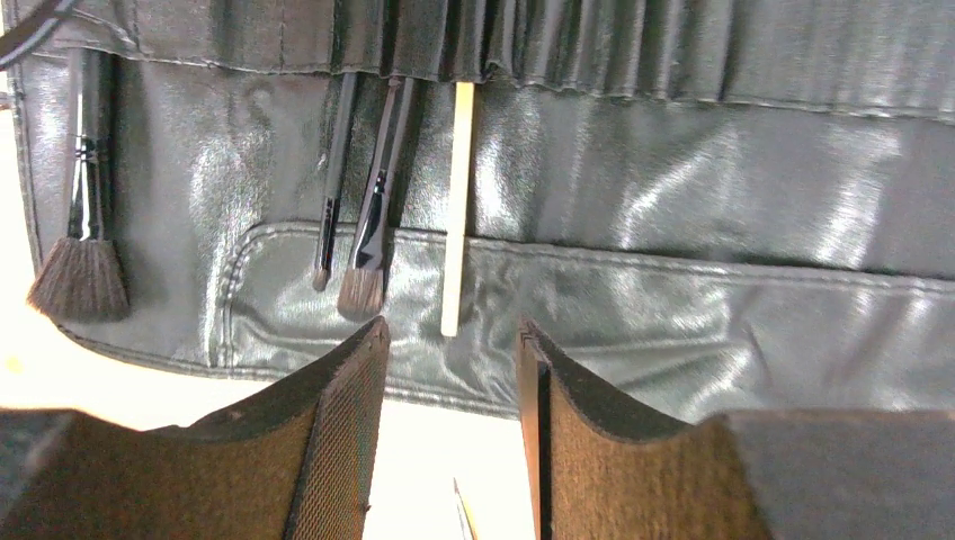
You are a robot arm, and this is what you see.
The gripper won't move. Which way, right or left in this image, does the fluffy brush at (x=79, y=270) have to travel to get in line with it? right
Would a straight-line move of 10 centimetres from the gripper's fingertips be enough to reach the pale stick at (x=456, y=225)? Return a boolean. True
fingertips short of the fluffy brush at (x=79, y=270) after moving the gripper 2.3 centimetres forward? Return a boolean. True
